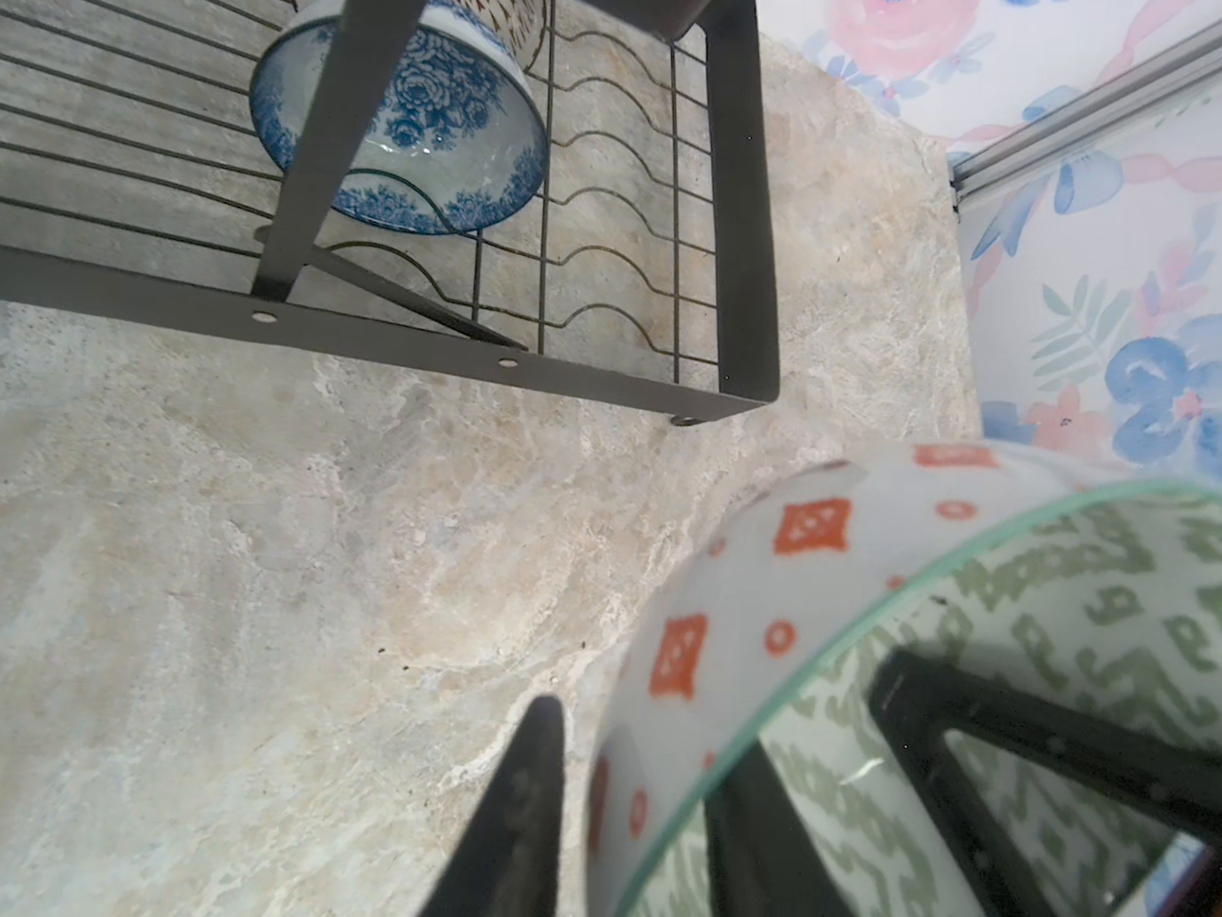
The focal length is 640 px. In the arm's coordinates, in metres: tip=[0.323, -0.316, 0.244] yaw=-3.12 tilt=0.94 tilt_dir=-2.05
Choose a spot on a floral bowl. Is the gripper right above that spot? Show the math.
Floral bowl: at (1088, 583)
Spot straight below the gripper: (336, 642)
Error right in the picture ~ 0.082 m
Error up in the picture ~ 0.019 m
Picture right, in the arm's axes = (cos(yaw), sin(yaw)) = (cos(-3.12), sin(-3.12)) = (-1.000, -0.022)
Picture up, in the arm's axes = (-sin(yaw), cos(yaw)) = (0.022, -1.000)
Move = error right * picture right + error up * picture up = 0.082 * (-1.000, -0.022) + 0.019 * (0.022, -1.000) = (-0.082, -0.021) m
Goal = tip + move = (0.323, -0.316) + (-0.082, -0.021) = (0.241, -0.337) m
Distance to move = sqrt((-0.082)**2 + (-0.021)**2) = 0.085 m
Lined up (within 0.02 m)? 0.085 >= 0.02, so no
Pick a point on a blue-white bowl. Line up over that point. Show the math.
Blue-white bowl: at (450, 161)
Spot straight below the gripper: (336, 642)
Error right in the picture ~ 0.020 m
Error up in the picture ~ 0.215 m
Picture right, in the arm's axes = (cos(yaw), sin(yaw)) = (cos(-3.12), sin(-3.12)) = (-1.000, -0.022)
Picture up, in the arm's axes = (-sin(yaw), cos(yaw)) = (0.022, -1.000)
Move = error right * picture right + error up * picture up = 0.020 * (-1.000, -0.022) + 0.215 * (0.022, -1.000) = (-0.015, -0.215) m
Goal = tip + move = (0.323, -0.316) + (-0.015, -0.215) = (0.308, -0.531) m
Distance to move = sqrt((-0.015)**2 + (-0.215)**2) = 0.216 m
Lined up already (within 0.02 m)? 0.216 >= 0.02, so no
